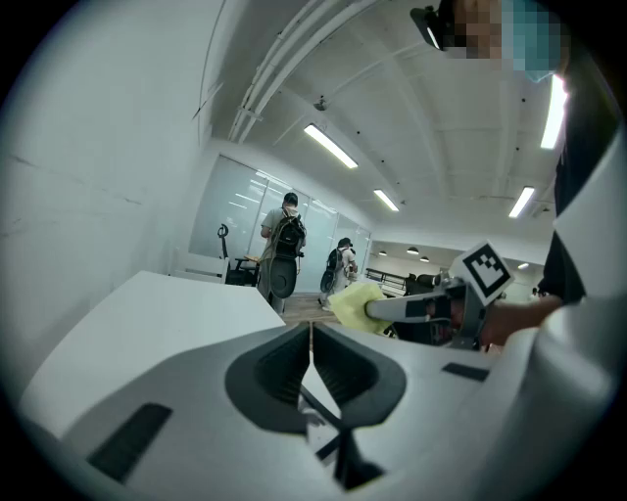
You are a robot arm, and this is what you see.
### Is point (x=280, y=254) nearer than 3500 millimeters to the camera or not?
yes

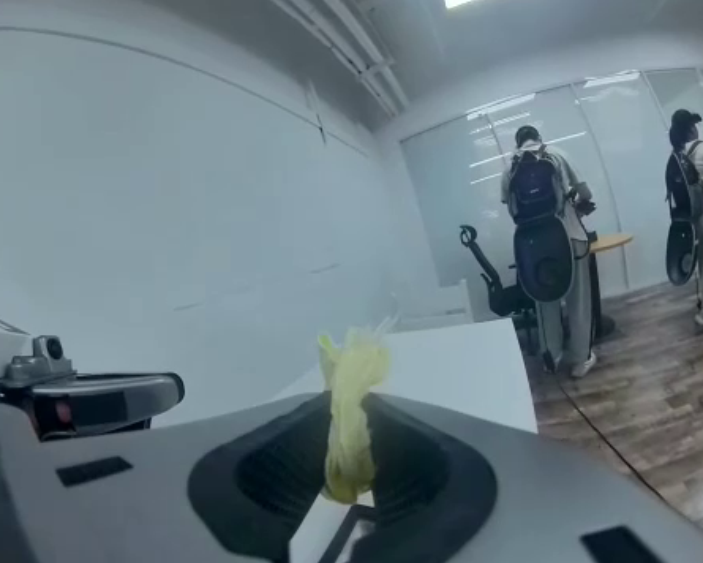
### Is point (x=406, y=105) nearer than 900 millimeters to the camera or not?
no

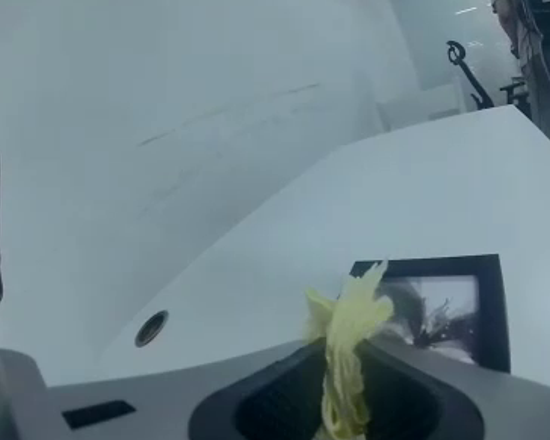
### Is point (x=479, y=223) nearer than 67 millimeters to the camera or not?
no

